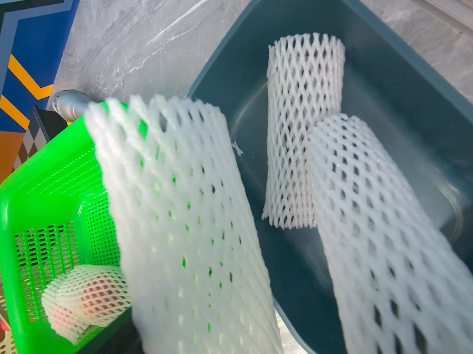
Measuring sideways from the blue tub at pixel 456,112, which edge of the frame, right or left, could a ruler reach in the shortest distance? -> right
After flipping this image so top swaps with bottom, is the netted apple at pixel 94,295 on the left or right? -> left
